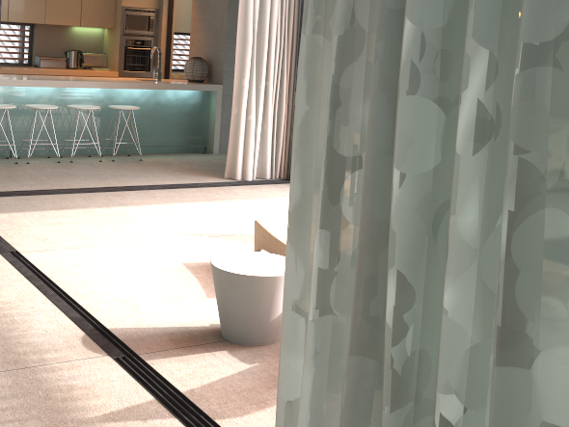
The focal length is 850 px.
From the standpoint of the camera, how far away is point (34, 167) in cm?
915

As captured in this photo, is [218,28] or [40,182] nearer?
[40,182]

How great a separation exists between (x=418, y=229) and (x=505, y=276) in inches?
10.1

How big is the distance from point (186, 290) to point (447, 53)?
149 inches

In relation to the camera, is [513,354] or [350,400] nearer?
[513,354]

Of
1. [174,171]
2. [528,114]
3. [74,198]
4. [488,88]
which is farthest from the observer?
[174,171]

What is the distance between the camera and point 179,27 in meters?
12.8

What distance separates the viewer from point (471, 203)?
1752mm

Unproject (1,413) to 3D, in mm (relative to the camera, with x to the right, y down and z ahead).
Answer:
(-1139, 797, 3554)

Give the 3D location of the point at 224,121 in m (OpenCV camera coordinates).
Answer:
(-0.78, -1.19, 11.03)

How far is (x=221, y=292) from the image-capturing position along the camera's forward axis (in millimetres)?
4517

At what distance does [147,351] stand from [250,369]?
537 millimetres

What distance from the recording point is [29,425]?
11.4ft

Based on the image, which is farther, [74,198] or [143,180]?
[143,180]

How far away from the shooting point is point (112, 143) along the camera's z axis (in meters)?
10.4

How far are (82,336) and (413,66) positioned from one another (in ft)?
10.1

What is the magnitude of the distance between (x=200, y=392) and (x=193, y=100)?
7343 mm

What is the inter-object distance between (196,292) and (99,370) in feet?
4.49

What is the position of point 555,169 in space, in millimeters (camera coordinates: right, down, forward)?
(512, -85, 1638)

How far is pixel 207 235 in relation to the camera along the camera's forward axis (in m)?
6.80

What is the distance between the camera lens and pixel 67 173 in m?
8.90

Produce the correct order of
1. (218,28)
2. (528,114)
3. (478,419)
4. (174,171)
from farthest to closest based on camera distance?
(218,28), (174,171), (478,419), (528,114)

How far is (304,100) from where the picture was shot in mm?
2187
